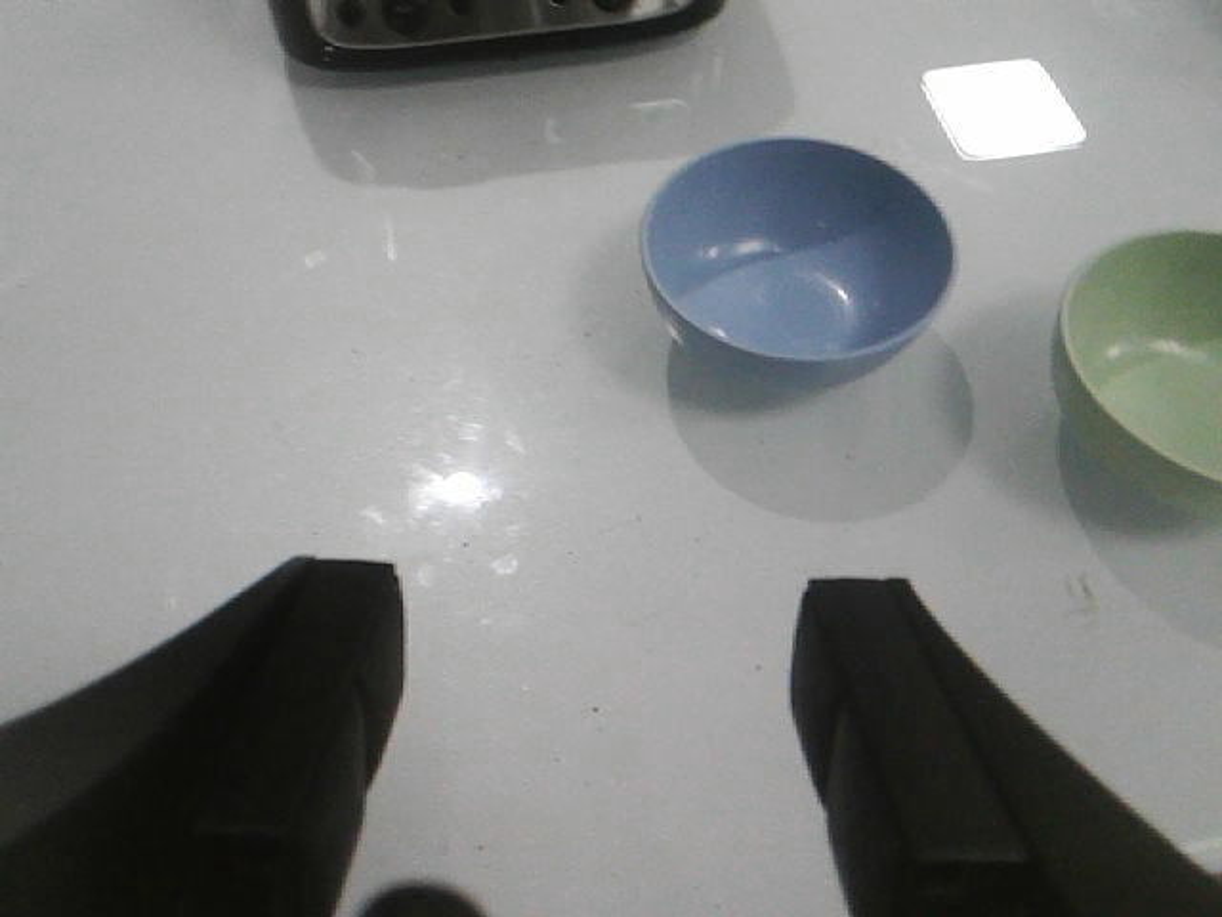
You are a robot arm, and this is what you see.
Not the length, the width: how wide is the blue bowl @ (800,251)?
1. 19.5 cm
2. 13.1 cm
2
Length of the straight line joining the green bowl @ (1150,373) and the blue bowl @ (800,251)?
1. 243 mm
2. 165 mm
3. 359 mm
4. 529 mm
2
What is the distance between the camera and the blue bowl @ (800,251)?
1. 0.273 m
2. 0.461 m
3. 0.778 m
2
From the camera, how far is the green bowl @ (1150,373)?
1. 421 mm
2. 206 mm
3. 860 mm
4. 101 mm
1
